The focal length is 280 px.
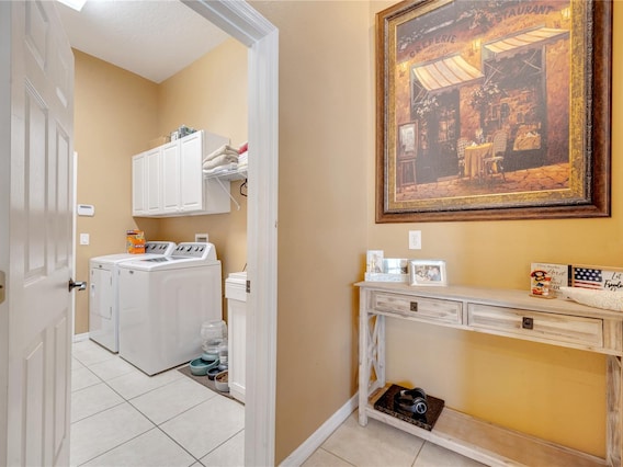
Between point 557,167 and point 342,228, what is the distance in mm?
1163

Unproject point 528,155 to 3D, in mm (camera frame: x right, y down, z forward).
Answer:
(1160, -420, 1487)

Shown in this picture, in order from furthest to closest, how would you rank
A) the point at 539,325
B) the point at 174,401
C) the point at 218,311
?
the point at 218,311 > the point at 174,401 > the point at 539,325

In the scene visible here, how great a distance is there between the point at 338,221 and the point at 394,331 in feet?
2.88

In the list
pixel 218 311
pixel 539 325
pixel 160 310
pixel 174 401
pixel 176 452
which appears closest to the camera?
pixel 539 325

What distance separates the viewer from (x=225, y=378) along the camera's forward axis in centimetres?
220

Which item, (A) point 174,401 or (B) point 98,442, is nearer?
(B) point 98,442

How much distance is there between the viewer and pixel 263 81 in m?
1.29

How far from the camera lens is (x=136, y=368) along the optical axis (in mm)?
2512

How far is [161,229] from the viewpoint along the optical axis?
3787mm

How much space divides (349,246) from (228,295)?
94cm

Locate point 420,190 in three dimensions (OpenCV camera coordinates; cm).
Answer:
(71, -28, 181)

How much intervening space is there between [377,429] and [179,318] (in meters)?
1.85

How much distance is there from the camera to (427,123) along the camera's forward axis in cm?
179

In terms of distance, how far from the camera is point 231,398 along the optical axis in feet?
6.80

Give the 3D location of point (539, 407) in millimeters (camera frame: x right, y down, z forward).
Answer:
(1219, 930, 1487)

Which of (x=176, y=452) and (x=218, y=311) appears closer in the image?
(x=176, y=452)

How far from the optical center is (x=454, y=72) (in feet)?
5.55

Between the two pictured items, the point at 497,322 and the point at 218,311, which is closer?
the point at 497,322

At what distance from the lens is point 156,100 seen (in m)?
3.81

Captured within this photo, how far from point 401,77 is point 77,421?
3064 mm

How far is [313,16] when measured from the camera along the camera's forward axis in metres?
1.57

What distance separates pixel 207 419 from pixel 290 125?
189 centimetres
